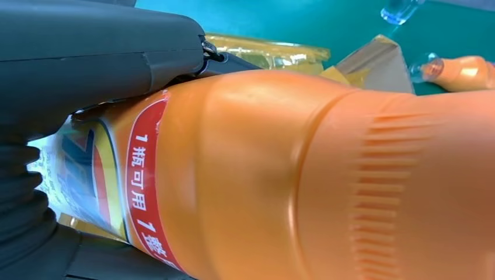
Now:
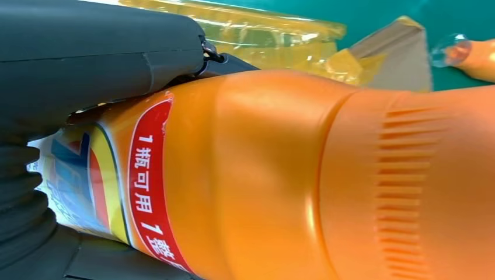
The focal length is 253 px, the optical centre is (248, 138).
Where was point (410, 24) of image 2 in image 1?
[386, 42]
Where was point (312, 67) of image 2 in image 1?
hidden
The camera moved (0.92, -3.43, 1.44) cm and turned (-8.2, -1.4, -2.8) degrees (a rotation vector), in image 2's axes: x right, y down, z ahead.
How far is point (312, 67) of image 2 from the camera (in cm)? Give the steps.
Same point in image 1: hidden, so can't triangulate
Depth ≈ 39.5 cm
